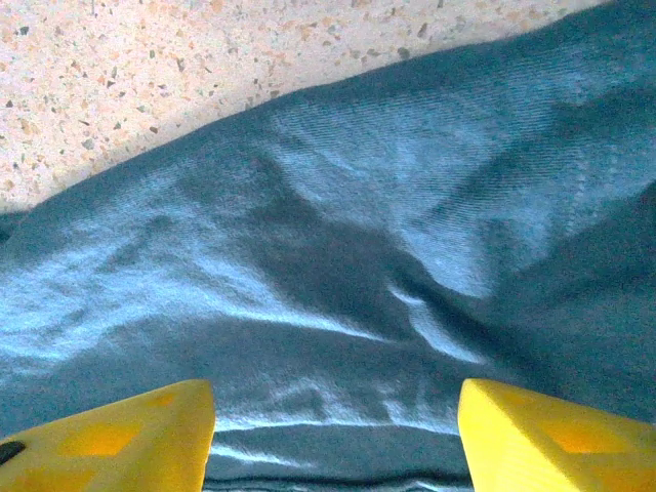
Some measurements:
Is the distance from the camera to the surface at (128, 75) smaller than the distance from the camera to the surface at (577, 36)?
nope
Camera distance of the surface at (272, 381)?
The distance from the camera to the surface at (272, 381) is 0.155 metres.
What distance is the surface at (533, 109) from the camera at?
The depth of the surface at (533, 109) is 0.104 metres.
